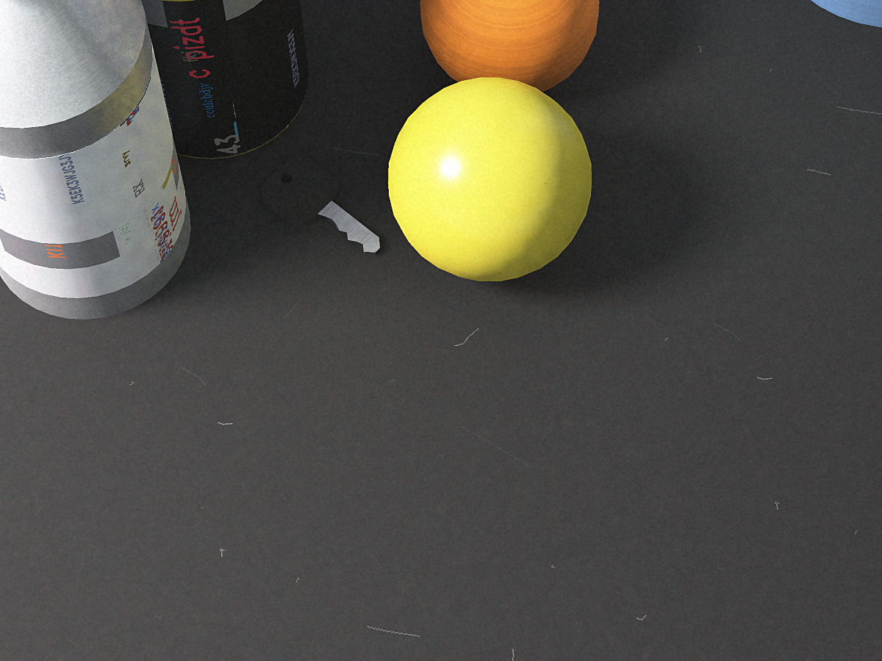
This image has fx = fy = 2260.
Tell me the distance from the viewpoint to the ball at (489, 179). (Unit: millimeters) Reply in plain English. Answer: Somewhere near 708mm.
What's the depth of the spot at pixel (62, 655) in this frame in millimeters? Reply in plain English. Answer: Approximately 702mm.
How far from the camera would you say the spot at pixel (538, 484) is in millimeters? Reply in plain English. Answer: Estimated at 726mm.
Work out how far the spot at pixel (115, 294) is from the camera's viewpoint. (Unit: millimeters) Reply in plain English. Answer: Roughly 747mm.
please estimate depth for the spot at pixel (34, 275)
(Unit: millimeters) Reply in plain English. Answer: That's 735mm.
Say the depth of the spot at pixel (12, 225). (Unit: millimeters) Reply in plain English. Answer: Estimated at 708mm.
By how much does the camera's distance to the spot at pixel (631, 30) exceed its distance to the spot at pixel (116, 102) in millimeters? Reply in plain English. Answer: The spot at pixel (631, 30) is 144mm farther back.
